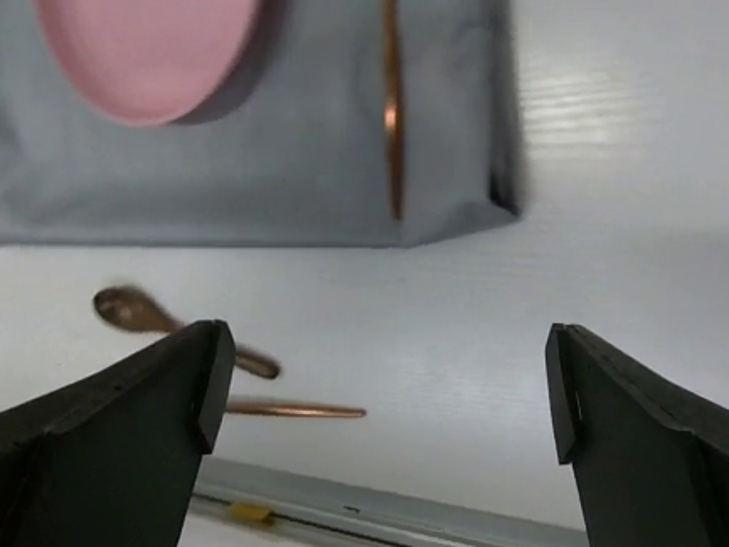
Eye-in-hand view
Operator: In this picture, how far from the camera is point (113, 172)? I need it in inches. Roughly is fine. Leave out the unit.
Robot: 19
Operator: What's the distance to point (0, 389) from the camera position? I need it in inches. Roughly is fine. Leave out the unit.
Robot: 25
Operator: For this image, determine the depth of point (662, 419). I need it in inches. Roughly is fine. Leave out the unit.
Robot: 3
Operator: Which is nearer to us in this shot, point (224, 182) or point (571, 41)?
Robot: point (571, 41)
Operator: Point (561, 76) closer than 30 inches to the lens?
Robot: yes
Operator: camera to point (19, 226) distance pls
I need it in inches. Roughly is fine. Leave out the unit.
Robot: 22
